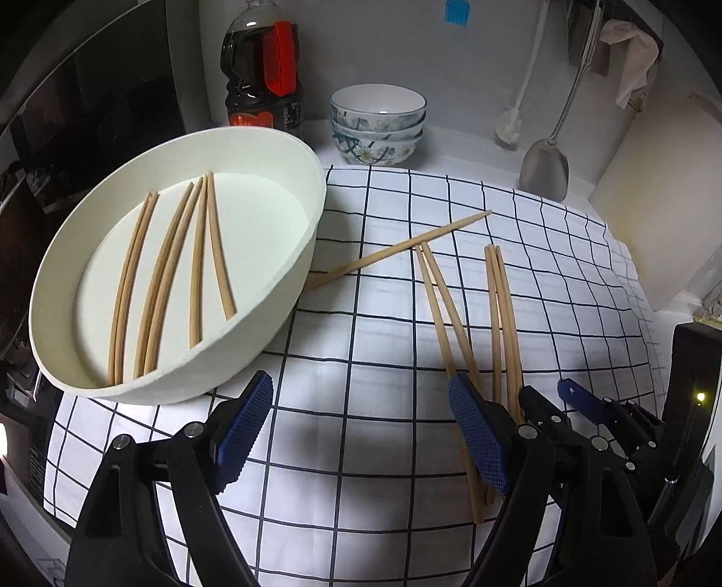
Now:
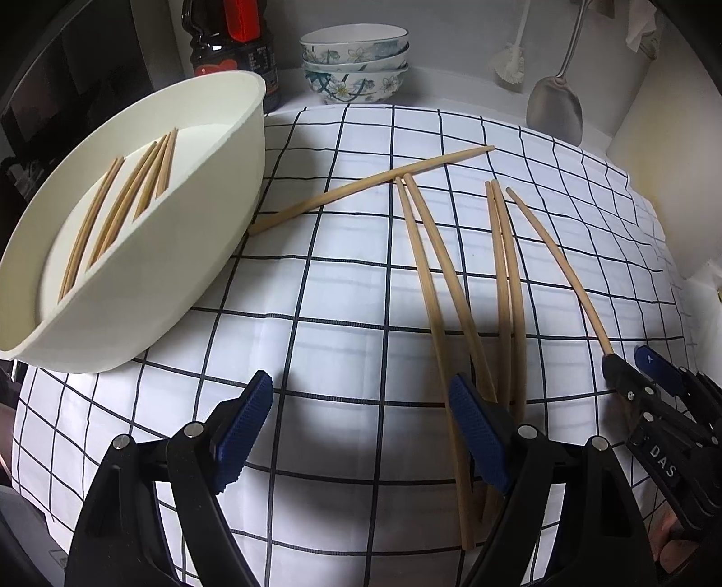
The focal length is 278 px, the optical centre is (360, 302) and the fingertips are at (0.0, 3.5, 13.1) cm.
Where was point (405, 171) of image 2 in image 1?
[422, 239]
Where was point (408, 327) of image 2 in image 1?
[431, 367]
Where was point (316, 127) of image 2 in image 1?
[345, 189]
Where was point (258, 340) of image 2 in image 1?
[321, 378]
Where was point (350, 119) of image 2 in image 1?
[374, 184]
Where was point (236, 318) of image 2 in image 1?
[301, 361]
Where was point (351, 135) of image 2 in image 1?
[376, 201]
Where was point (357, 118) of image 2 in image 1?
[380, 183]
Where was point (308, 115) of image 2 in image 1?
[336, 175]
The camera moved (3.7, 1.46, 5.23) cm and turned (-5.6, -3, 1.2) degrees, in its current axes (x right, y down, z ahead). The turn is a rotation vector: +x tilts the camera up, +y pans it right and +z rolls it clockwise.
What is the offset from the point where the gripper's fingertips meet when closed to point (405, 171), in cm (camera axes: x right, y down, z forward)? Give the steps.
Match in image 1: (422, 239)
Lens distortion: too large to triangulate
Depth by eye: about 19.7 cm
Right of the camera: about 3.5 cm
Down from the camera: about -10.2 cm
Offset = (right, down, depth) - fingertips = (3.5, -10.2, 19.7) - (0.0, 3.5, 13.1) = (3.5, -13.7, 6.6) cm
Between the fingers? no
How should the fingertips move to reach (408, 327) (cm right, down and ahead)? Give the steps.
Match in image 1: (431, 367)
Lens distortion: too large to triangulate
Depth by eye: about 14.4 cm
Right of the camera = (x - centre x) * depth / focal length = (408 - 360) * 14.4 / 278 = 2.5 cm
Down from the camera = (y - centre y) * depth / focal length = (327 - 302) * 14.4 / 278 = 1.3 cm
Offset = (right, down, depth) - fingertips = (2.5, 1.3, 14.4) - (0.0, 3.5, 13.1) = (2.5, -2.2, 1.3) cm
Between the fingers? no
